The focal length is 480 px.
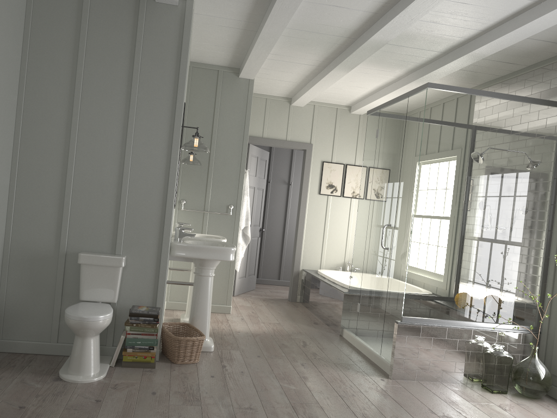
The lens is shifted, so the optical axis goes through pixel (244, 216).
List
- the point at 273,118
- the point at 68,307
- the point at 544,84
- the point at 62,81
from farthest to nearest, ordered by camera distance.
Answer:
the point at 273,118
the point at 544,84
the point at 62,81
the point at 68,307

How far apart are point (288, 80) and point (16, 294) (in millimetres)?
3789

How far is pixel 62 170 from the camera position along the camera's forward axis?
3.53 m

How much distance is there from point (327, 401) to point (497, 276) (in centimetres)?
183

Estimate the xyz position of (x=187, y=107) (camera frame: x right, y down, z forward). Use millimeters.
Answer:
(-634, -1217, 5366)

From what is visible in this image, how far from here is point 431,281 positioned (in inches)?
152

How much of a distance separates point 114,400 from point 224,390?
28.7 inches

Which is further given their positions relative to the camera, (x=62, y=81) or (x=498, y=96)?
(x=498, y=96)

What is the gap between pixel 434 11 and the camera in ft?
11.4

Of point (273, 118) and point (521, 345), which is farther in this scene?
point (273, 118)

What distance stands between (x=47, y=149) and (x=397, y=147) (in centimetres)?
287

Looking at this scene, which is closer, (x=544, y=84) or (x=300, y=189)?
(x=544, y=84)

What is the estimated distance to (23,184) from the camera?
3.49 metres

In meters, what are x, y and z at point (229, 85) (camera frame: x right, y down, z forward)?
(-0.17, -1.48, 5.43)

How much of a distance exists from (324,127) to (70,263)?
13.8 ft

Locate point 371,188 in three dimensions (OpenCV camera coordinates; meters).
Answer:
(1.24, -0.27, 4.71)

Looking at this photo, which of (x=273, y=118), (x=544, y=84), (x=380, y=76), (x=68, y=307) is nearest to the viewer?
(x=68, y=307)

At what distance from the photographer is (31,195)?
350 cm

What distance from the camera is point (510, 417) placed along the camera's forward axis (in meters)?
3.27

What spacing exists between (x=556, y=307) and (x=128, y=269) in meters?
3.38

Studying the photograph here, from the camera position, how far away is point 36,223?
11.5 ft

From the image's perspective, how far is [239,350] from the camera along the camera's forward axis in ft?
13.6

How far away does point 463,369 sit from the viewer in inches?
152
